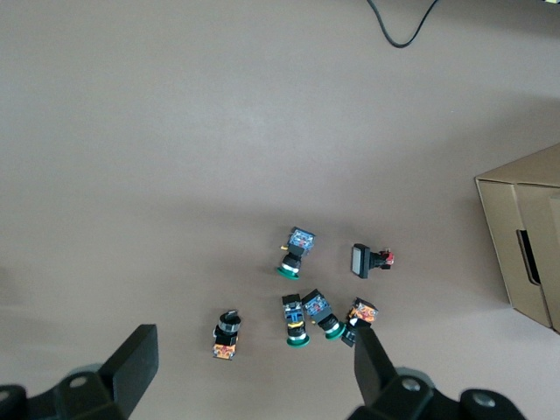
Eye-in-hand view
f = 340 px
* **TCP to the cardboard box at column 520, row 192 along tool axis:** 29 centimeters
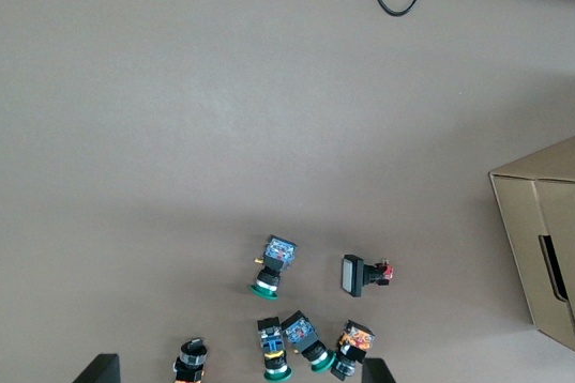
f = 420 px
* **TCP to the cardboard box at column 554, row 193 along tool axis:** 28 centimeters
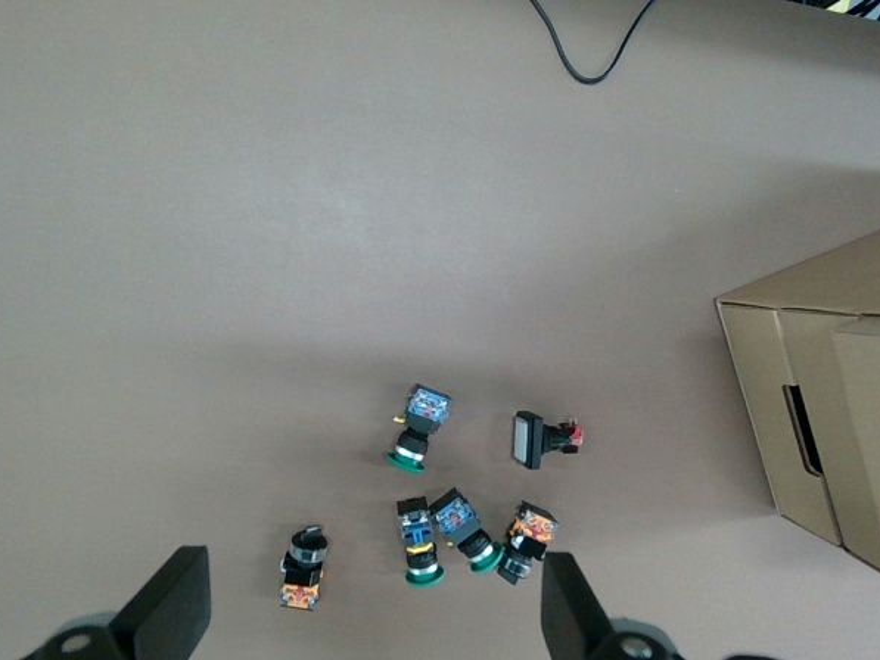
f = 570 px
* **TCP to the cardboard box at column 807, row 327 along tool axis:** 28 centimeters
